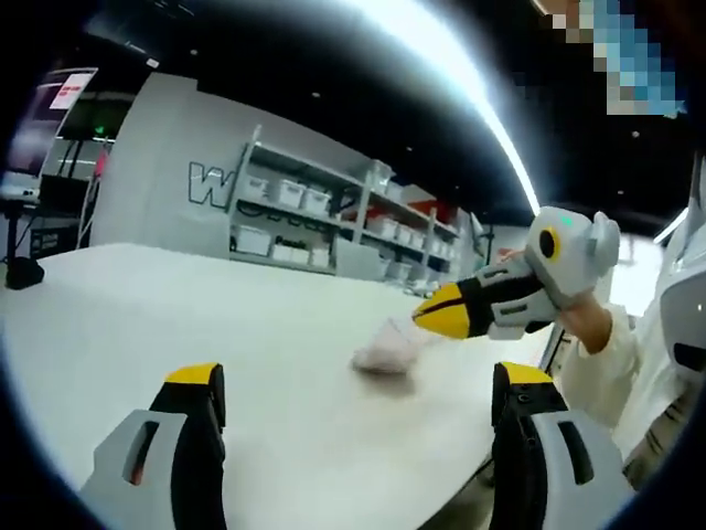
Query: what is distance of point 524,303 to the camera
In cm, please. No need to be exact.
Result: Estimated at 16 cm.
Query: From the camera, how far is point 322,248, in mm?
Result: That's 3082 mm.
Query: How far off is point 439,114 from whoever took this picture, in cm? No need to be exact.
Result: I'd say 244 cm.
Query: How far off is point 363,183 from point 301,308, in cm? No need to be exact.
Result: Roughly 271 cm.
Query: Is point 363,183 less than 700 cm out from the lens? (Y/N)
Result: Y
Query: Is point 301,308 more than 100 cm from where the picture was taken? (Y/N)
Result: N
